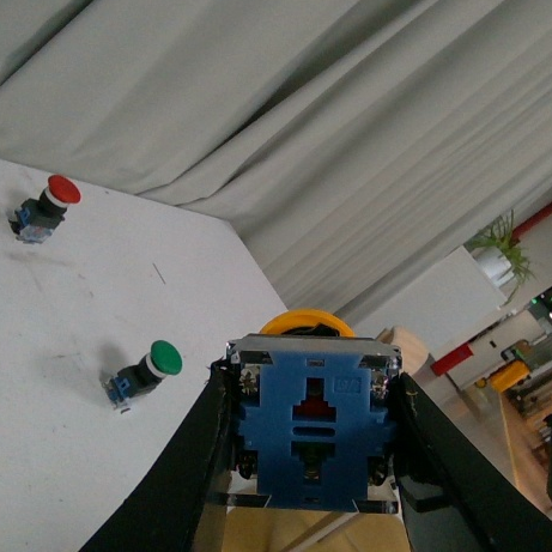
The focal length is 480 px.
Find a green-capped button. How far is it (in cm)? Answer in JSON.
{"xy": [164, 357], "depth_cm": 45.9}
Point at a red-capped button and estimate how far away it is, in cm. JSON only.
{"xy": [64, 189], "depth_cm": 50.0}
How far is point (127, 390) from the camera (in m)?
0.460
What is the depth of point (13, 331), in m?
0.432
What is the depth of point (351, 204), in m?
1.146
